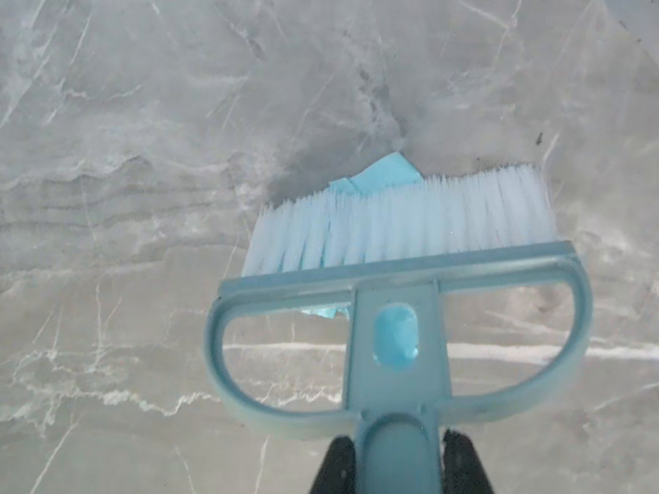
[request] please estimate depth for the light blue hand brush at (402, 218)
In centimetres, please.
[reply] 13.6
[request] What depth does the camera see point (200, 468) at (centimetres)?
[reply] 19.4
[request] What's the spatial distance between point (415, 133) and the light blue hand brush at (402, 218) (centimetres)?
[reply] 5.4
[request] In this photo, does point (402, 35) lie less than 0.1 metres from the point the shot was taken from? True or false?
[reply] False
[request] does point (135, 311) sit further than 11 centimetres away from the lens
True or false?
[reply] True
